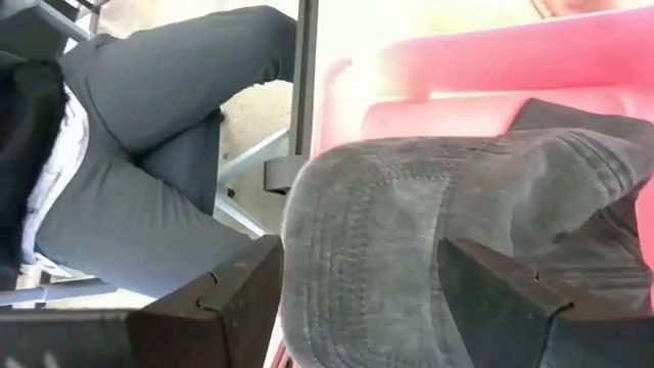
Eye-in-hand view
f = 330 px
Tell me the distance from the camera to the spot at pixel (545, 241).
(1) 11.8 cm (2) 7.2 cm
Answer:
1
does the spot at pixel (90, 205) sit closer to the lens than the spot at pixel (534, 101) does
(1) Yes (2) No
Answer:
2
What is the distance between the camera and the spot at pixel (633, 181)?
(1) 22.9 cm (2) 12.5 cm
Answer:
2
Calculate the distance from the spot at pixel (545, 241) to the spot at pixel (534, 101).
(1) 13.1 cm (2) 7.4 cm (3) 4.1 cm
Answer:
1
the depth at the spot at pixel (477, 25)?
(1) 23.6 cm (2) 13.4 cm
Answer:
1
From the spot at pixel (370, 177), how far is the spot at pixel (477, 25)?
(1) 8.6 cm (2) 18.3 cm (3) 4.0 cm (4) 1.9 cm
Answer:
2
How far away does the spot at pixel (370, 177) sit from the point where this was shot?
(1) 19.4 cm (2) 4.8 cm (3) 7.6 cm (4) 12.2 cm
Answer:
4
